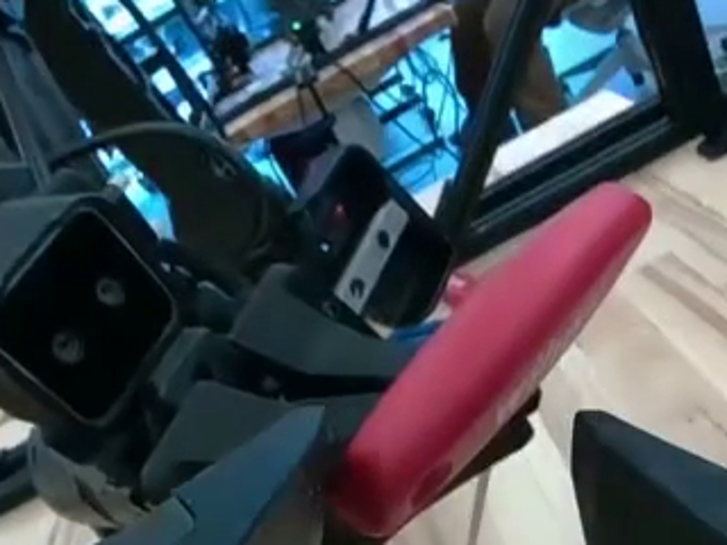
Relative to the gripper, where exactly is the red T-handled key at (473, 375): left/right, above/below, ahead/behind? Give it in cm. No need to be exact. Number only. Positive means left and down and forward.
Answer: 0, -1, 0
